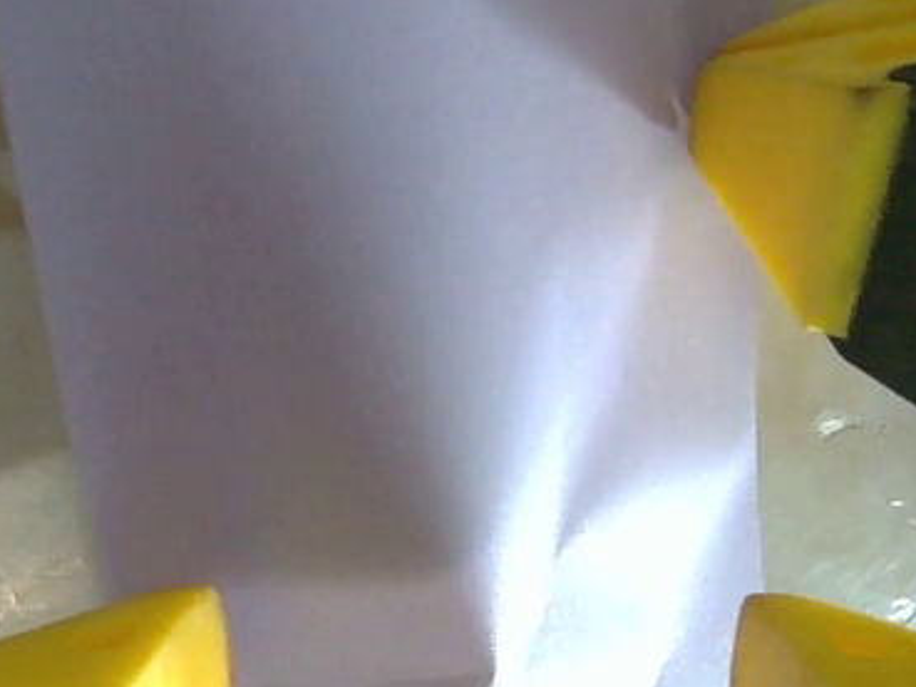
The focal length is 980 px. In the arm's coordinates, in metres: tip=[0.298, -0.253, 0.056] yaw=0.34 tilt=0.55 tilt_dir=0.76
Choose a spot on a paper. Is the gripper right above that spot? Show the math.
Paper: at (398, 281)
Going straight down, the gripper lands at: (343, 494)
Gap right in the picture ≈ 0.007 m
Gap up in the picture ≈ 0.027 m
Picture right, in the arm's axes = (cos(yaw), sin(yaw)) = (cos(0.34), sin(0.34)) = (0.943, 0.333)
Picture up, in the arm's axes = (-sin(yaw), cos(yaw)) = (-0.333, 0.943)
Move = gap right * picture right + gap up * picture up = 0.007 * (0.943, 0.333) + 0.027 * (-0.333, 0.943) = (-0.002, 0.028) m
New position = tip + move = (0.298, -0.253) + (-0.002, 0.028) = (0.296, -0.225) m
Distance to move = sqrt((-0.002)^2 + 0.028^2) = 0.028 m
Lined up (within 0.02 m)? 0.028 >= 0.02, so no
